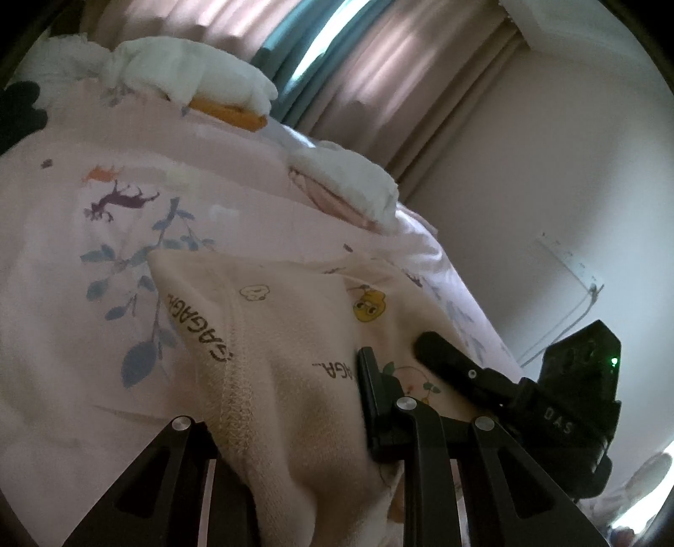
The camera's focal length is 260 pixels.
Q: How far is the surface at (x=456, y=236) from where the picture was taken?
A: 136.9 cm.
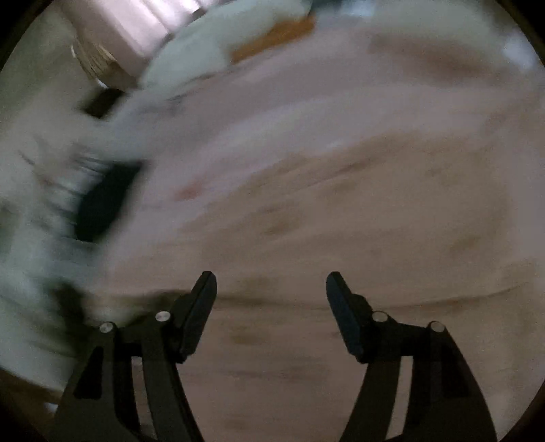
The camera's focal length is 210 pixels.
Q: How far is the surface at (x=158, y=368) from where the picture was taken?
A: 4.8 cm.
